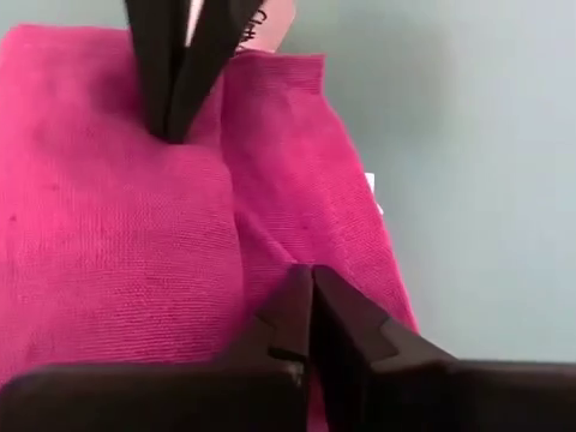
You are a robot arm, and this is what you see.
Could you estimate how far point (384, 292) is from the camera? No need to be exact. 10cm
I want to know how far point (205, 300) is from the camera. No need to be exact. 9cm
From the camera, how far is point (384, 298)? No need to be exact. 10cm
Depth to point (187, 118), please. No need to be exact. 10cm
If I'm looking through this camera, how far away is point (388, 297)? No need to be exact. 10cm
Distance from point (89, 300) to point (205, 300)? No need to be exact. 3cm
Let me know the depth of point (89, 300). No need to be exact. 9cm
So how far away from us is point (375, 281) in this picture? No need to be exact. 10cm
